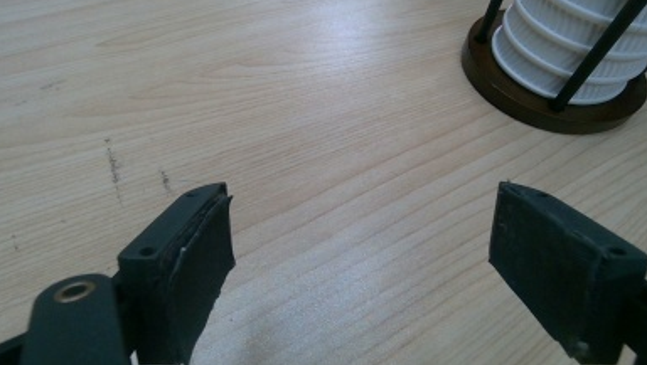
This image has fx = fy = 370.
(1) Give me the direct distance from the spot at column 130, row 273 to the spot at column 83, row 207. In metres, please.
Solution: 0.123 metres
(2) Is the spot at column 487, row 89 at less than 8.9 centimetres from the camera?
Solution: no
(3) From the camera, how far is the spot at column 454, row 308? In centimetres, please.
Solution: 14.7 centimetres
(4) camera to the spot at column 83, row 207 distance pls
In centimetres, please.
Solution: 16.3 centimetres
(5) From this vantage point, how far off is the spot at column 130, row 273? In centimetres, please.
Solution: 6.4 centimetres
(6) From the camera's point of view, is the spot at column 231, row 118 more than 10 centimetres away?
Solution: yes
